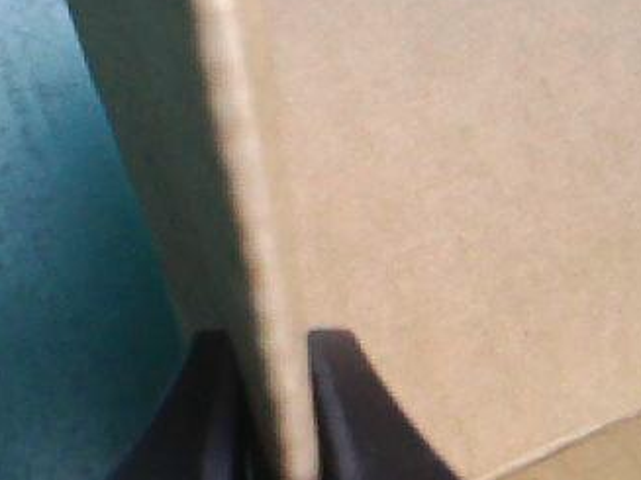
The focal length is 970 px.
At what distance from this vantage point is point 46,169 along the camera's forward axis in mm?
281

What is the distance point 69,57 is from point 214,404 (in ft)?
0.69

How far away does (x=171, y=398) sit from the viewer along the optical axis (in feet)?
0.33

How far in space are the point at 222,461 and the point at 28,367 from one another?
20.5 centimetres

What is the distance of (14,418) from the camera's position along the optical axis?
0.28 metres

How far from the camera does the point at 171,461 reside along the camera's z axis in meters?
0.09

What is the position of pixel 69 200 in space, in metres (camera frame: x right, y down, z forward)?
(-0.074, -0.012, 0.283)

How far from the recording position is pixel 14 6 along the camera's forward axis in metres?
0.28

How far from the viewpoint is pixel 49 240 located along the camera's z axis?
11.05 inches

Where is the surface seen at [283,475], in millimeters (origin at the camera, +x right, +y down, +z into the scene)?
(-4, 23, 99)

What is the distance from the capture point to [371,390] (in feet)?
0.33

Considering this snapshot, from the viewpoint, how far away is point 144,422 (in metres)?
0.29

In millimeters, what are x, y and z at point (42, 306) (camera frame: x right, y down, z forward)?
(-80, 19, 280)

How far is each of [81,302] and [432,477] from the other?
0.700 ft

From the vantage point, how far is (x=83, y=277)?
0.28 m
